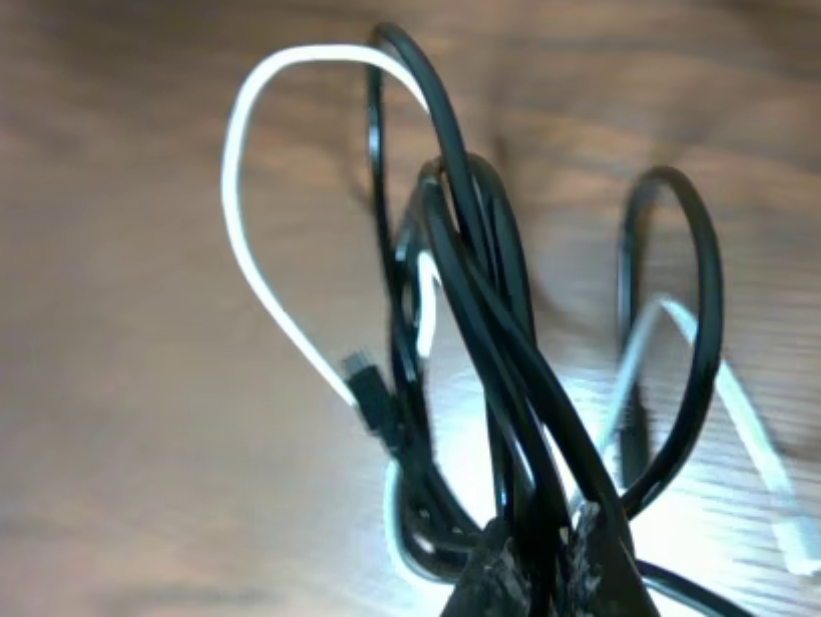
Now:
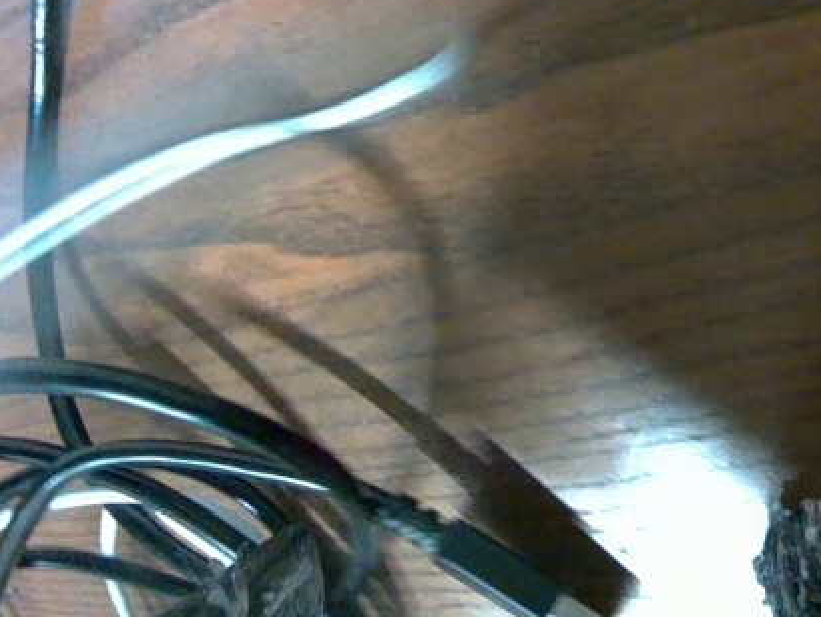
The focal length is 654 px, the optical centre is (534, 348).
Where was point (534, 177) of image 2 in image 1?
out of view
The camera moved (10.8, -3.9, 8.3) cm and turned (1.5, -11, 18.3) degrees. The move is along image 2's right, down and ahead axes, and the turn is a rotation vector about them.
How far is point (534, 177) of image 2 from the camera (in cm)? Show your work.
In image 1: out of view, so can't triangulate
Depth: about 9.4 cm
